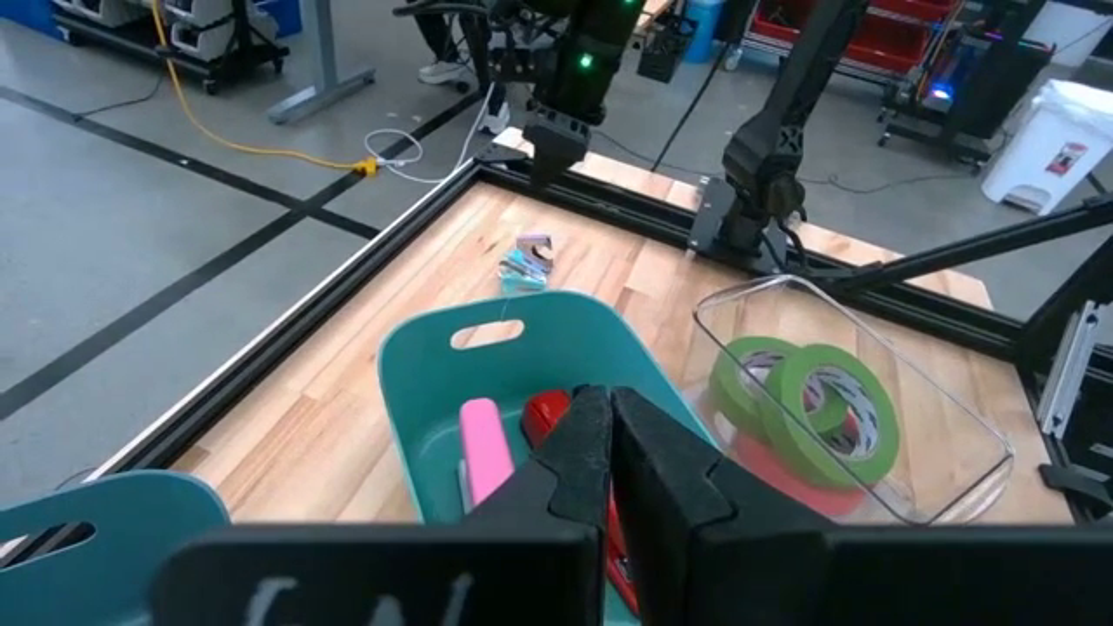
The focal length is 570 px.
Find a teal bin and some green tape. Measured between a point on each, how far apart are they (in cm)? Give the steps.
Teal bin: at (578, 346), depth ≈ 47.1 cm
Green tape: at (825, 362), depth ≈ 48.6 cm
Offset in the image plane ≈ 21.5 cm
Depth offset = 48.6 - 47.1 = 1.5 cm
Distance = √(offset in the image plane² + depth offset²) = √(21.5² + 1.5²) = 21.6 cm
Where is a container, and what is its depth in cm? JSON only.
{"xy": [866, 466], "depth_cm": 45.4}
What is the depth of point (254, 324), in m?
1.632
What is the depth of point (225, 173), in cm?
218.6
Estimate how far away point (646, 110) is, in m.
3.339
